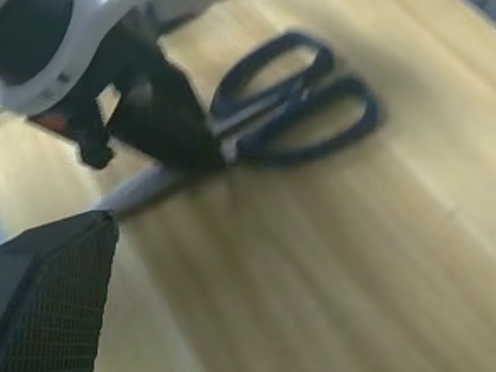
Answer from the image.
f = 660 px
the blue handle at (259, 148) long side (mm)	80
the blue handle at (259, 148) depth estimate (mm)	343
